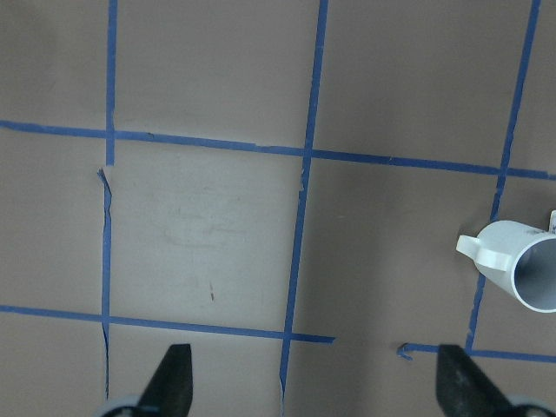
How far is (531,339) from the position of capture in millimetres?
526

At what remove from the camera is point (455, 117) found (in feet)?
1.583

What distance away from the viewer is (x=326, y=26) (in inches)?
18.39

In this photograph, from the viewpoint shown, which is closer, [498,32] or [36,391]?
[498,32]

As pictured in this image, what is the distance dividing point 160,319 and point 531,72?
549 millimetres

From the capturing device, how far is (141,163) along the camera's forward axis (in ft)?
1.612

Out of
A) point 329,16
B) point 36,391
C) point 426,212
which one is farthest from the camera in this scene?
point 36,391

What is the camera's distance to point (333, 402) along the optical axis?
1.766 ft

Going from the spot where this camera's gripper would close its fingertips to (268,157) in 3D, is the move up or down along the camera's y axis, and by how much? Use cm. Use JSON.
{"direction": "up", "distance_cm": 12.0}

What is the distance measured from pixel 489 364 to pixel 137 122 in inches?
21.55

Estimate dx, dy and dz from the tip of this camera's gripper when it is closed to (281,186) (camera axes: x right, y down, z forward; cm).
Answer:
(-1.2, -8.5, 33.5)

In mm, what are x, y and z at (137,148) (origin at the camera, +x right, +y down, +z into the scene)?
(-175, -72, 488)

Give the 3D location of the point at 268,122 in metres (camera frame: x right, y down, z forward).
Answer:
(-0.016, -0.103, 0.483)

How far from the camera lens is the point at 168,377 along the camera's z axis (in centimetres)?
12.0

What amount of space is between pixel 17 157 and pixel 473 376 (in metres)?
0.542

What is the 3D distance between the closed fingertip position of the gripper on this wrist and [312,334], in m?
0.380

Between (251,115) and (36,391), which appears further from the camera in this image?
(36,391)

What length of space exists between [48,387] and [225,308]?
10.41 inches

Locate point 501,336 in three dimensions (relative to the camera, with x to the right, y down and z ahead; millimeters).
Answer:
(288, 169, 526)

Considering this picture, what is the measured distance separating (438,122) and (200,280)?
1.158ft

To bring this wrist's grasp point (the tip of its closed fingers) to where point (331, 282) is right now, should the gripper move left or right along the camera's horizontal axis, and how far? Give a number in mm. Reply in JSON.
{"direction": "right", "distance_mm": 52}

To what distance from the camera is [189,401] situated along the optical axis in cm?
14.3

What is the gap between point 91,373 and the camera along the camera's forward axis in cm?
53.3

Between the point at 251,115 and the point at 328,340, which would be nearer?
the point at 251,115

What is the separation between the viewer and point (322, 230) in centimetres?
50.3

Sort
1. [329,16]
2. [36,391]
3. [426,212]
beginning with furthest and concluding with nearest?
[36,391] → [426,212] → [329,16]

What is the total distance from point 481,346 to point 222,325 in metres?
0.341
